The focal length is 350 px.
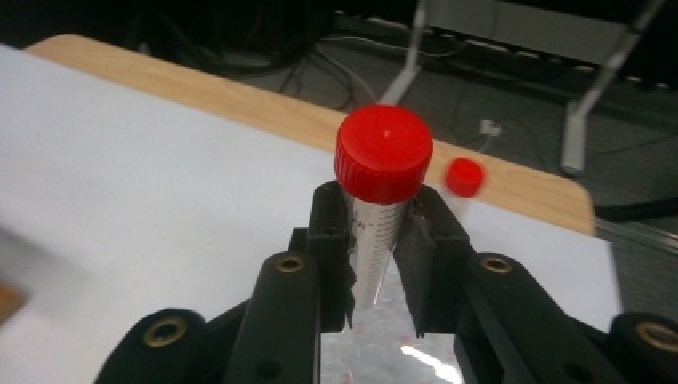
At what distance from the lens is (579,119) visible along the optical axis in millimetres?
1440

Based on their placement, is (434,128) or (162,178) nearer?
(162,178)

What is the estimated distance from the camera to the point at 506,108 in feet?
5.06

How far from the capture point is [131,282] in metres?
0.27

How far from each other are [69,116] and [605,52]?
1.66 meters

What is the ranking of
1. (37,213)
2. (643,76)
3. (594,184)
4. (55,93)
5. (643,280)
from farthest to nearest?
(643,76)
(594,184)
(643,280)
(55,93)
(37,213)

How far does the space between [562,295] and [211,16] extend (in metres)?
1.57

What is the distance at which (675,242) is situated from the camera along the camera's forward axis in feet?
3.59

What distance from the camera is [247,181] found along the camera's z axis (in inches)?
13.41

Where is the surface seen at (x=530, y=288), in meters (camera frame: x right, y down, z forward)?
(0.034, 0.017, 0.062)

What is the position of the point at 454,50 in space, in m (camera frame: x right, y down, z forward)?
(0.616, -0.747, 1.831)

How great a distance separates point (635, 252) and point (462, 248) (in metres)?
1.38

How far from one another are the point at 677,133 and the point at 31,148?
2.09 meters

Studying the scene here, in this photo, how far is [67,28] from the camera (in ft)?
3.85

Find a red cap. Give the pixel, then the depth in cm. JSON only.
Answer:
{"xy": [384, 154], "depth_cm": 6.5}

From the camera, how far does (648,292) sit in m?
1.00

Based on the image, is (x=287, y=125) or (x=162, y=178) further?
(x=287, y=125)

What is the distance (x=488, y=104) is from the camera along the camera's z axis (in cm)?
154.9
